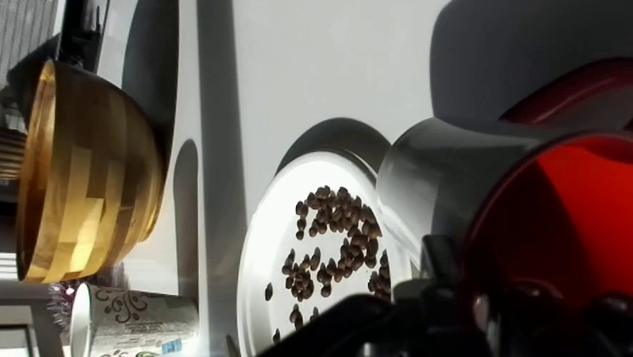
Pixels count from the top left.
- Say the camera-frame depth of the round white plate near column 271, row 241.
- 47.8 cm
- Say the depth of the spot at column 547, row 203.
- 20.5 cm
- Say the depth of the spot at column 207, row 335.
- 59.3 cm
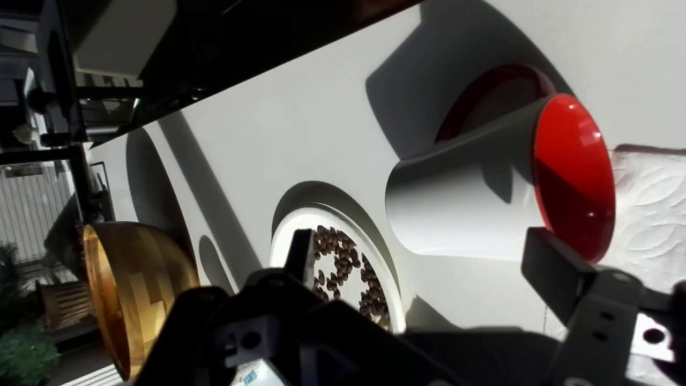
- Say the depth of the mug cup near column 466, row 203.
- 20.8 cm
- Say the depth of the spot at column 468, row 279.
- 31.9 cm
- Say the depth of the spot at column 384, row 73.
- 34.0 cm
